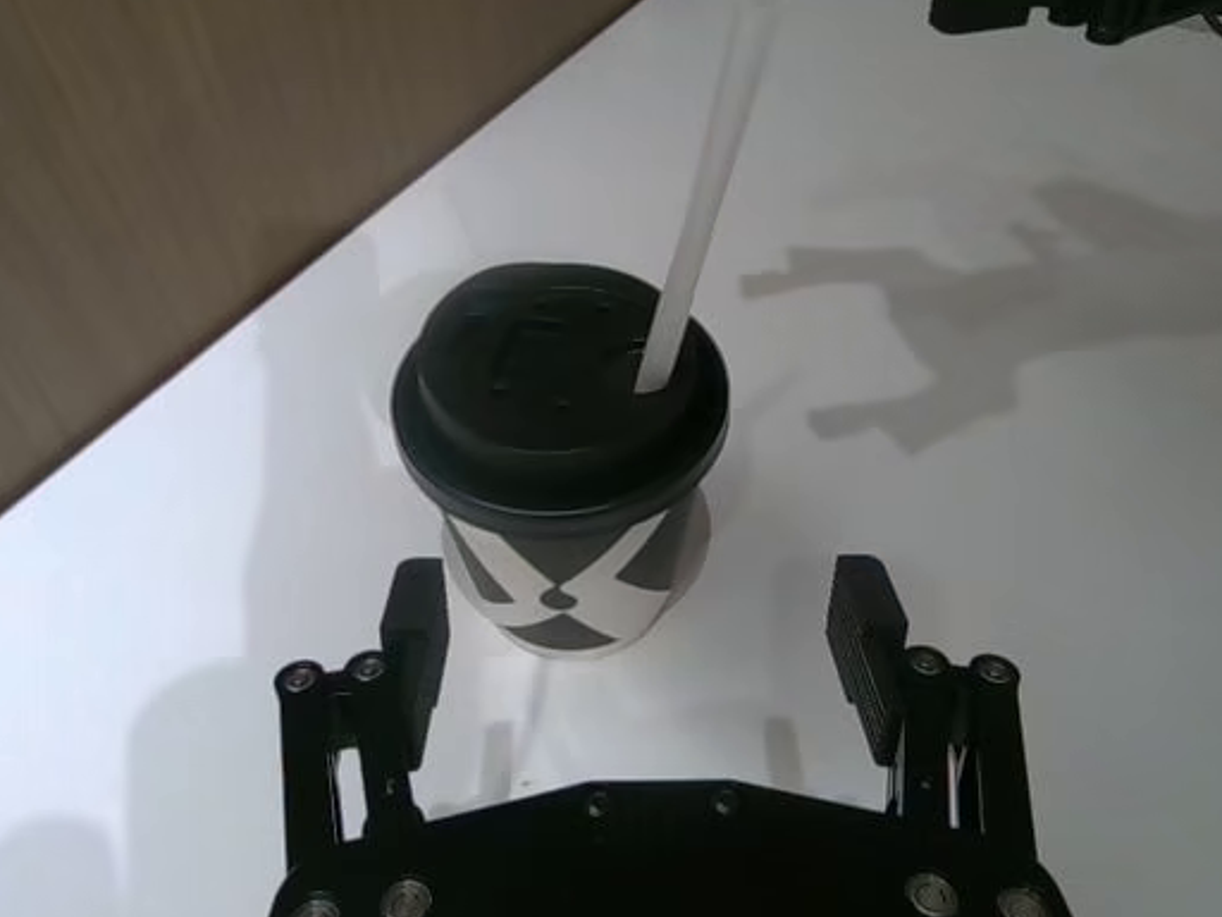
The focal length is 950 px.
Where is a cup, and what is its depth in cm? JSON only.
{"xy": [557, 474], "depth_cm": 22.5}
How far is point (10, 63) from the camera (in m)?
0.295
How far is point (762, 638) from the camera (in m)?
0.306
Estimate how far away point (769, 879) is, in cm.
9.7
